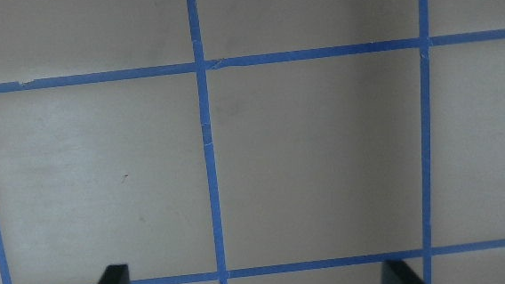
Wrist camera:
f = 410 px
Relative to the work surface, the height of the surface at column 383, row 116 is 0.0 cm.
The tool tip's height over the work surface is 29.2 cm.
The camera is 43.9 cm above the work surface.
